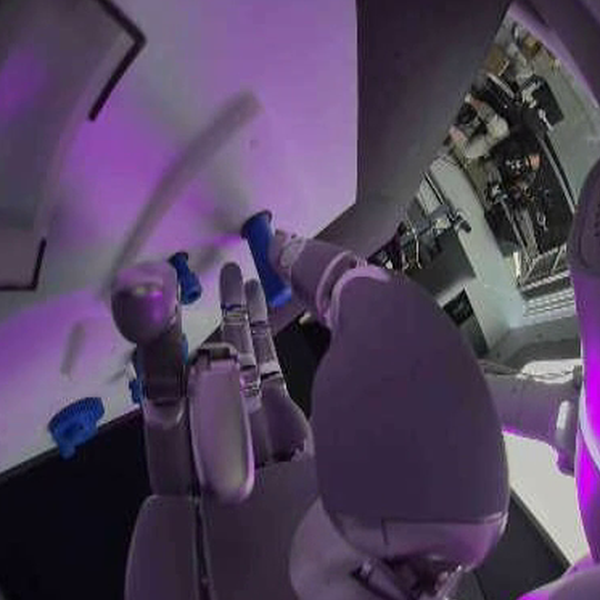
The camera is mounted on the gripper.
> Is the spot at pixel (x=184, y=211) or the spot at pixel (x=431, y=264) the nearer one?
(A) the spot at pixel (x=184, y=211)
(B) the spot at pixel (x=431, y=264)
A
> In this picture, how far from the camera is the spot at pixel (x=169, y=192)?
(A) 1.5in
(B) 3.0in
B
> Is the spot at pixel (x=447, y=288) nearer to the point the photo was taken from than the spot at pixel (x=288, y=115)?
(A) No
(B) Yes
A
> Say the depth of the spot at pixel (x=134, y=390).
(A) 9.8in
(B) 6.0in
B
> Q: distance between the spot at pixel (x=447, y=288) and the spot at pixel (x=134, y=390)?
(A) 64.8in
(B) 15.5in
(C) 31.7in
A
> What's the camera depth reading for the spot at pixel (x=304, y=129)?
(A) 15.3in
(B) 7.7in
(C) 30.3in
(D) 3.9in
D
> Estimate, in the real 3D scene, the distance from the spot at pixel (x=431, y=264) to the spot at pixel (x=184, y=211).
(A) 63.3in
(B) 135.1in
A
